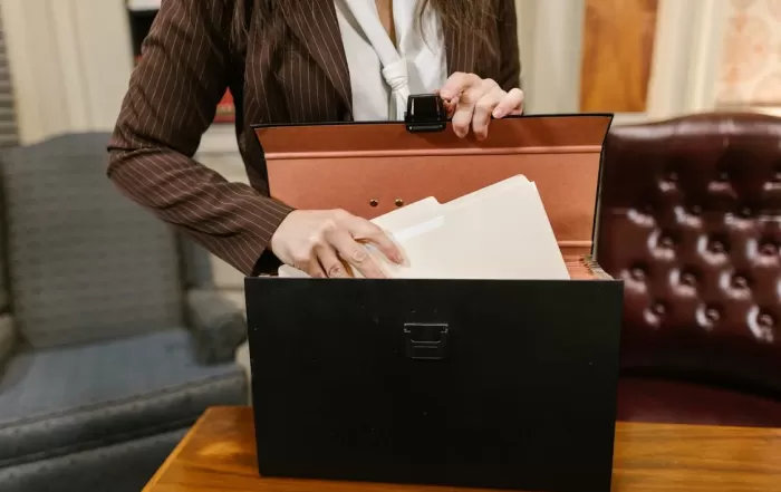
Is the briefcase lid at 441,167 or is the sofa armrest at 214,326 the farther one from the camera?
the sofa armrest
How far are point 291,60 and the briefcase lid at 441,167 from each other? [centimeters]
about 23.0cm
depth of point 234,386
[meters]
about 1.652m
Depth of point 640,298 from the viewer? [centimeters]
about 146.7cm
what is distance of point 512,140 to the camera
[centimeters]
about 85.6cm
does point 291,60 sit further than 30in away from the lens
yes
